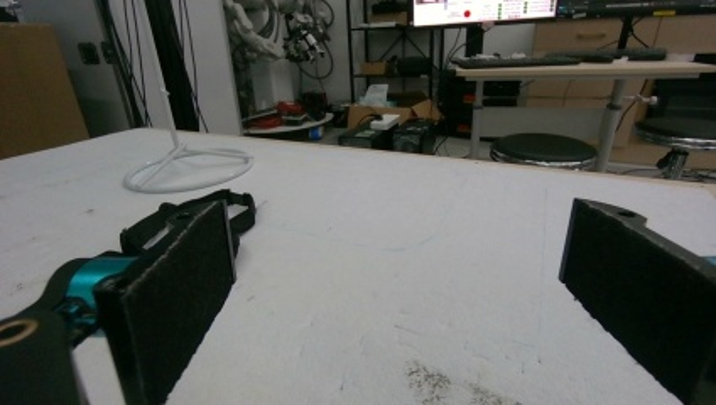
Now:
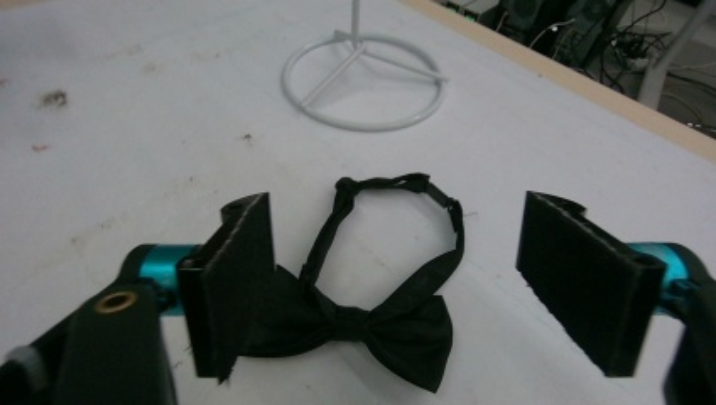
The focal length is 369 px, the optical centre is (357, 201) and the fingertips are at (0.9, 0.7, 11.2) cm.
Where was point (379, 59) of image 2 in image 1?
[200, 158]
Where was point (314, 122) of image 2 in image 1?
[149, 194]
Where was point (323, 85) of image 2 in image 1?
[156, 175]
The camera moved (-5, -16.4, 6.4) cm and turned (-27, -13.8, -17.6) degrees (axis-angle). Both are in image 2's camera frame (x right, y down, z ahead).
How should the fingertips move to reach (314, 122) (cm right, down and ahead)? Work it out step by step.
Same point in image 1: (149, 194)
Lens distortion: small
Without the rotation = (149, 194) rotated by (27, 13.8, 17.6) degrees = (270, -40)
Parallax in y = -40 - 122 = -162 px
Pixels from centre = -40 - 201 = -241 px
Depth = (focal length × move down - pixels from centre × move ahead) / parallax = (369 × (-16.4) - (-241) × 6.4) / (-162) = (-6051.6 - (-1542.4)) / (-162) = -4509.2 / (-162) = 27.8 cm
Right of the camera = (x - centre x) × depth / focal length = (314 - 357) × 27.8 / 369 = -3.2 cm
Down from the camera = (y - centre y) × depth / focal length = (122 - 201) × 27.8 / 369 = -6.0 cm
Offset = (right, down, depth) - fingertips = (-3.2, -6.0, 27.8) - (0.9, 0.7, 11.2) = (-4.1, -6.7, 16.6) cm
Between the fingers? no
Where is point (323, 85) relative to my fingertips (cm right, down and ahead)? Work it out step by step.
Same point in image 1: (156, 175)
Lens distortion: small
Without the rotation = (156, 175) rotated by (27, 13.8, 17.6) degrees = (280, -62)
Parallax in y = -62 - 85 = -147 px
Pixels from centre = -62 - 201 = -263 px
Depth = (focal length × move down - pixels from centre × move ahead) / parallax = (369 × (-16.4) - (-263) × 6.4) / (-147) = (-6051.6 - (-1683.2)) / (-147) = -4368.4 / (-147) = 29.7 cm
Right of the camera ≈ -2.8 cm
Down from the camera ≈ -9.5 cm
Offset = (right, down, depth) - fingertips = (-2.8, -9.5, 29.7) - (0.9, 0.7, 11.2) = (-3.7, -10.2, 18.5) cm
Between the fingers? no
